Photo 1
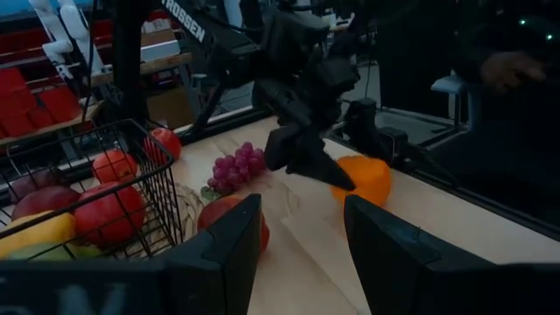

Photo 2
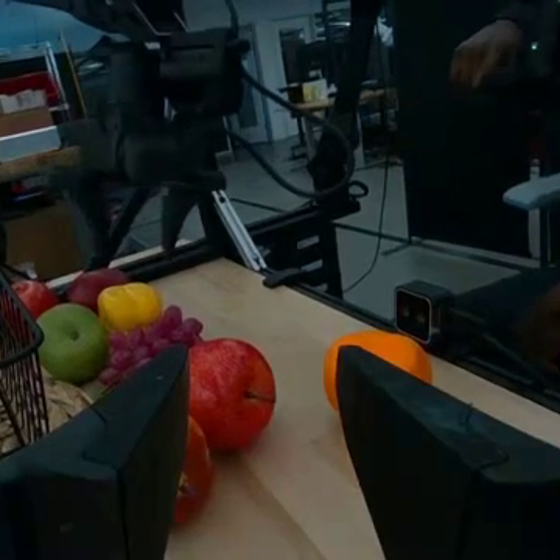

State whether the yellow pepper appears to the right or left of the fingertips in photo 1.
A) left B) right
A
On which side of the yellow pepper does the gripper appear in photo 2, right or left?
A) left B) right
B
